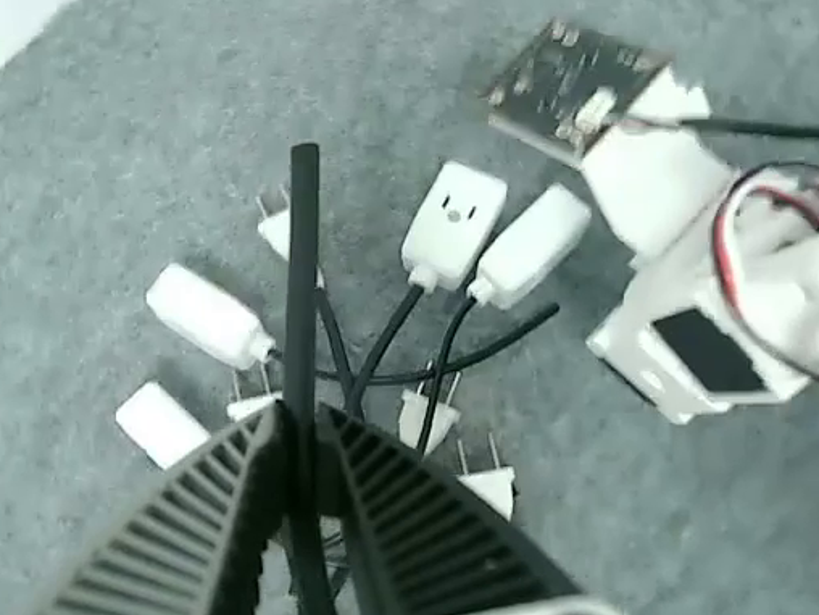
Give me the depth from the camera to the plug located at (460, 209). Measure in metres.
0.314 metres
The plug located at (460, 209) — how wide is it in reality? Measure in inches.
1.3 inches
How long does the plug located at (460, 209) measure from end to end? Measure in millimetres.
56 millimetres
